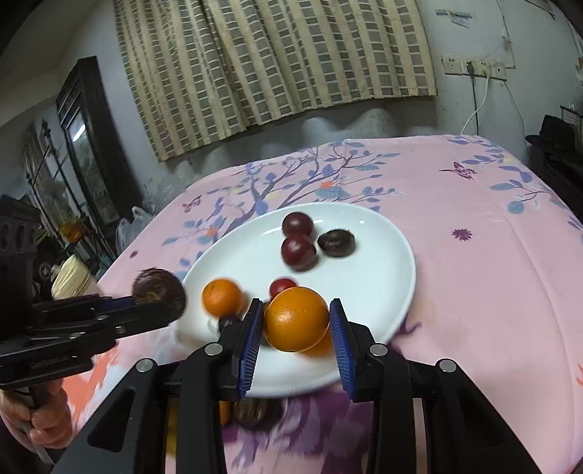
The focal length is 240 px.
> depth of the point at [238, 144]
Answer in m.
1.083 m
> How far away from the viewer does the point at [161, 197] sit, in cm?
119.2 cm
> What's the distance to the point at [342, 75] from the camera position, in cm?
73.4 cm
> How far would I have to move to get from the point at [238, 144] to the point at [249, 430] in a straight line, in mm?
1146 mm
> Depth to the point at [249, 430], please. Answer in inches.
5.3 in
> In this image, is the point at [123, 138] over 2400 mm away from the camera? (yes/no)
no
